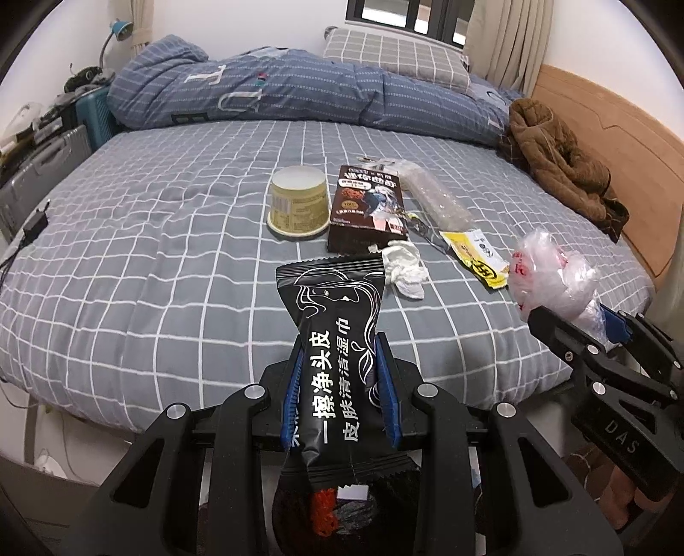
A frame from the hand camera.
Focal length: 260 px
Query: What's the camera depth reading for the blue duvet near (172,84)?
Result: Approximately 600 mm.
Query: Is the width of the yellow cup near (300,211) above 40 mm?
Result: Yes.
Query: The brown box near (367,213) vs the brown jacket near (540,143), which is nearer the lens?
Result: The brown box.
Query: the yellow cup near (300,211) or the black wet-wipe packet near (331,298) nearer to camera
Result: The black wet-wipe packet.
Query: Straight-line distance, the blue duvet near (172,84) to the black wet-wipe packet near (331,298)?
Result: Approximately 1055 mm.
